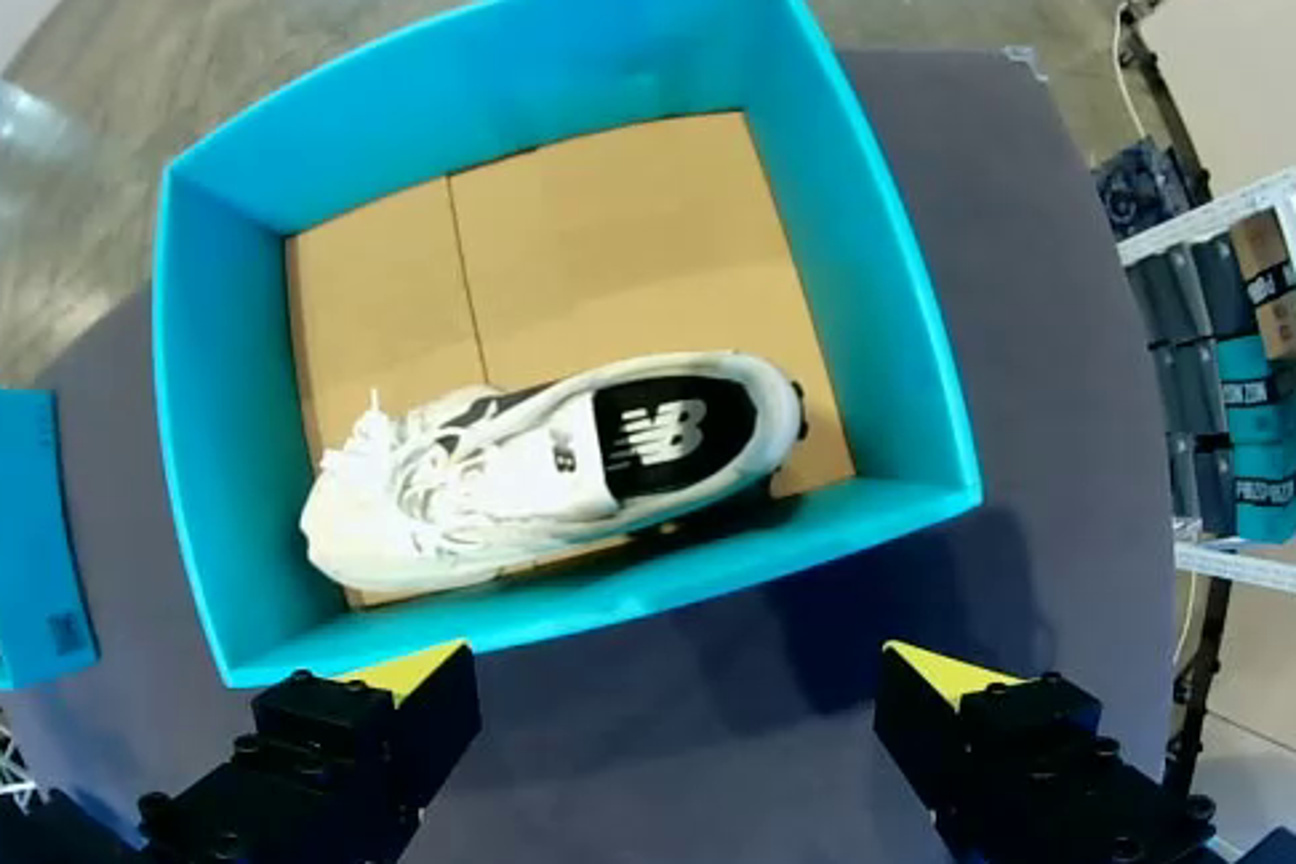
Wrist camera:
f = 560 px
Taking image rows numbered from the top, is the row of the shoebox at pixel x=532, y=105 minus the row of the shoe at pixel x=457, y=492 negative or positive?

Negative.

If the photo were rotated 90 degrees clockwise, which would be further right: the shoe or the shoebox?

The shoebox.

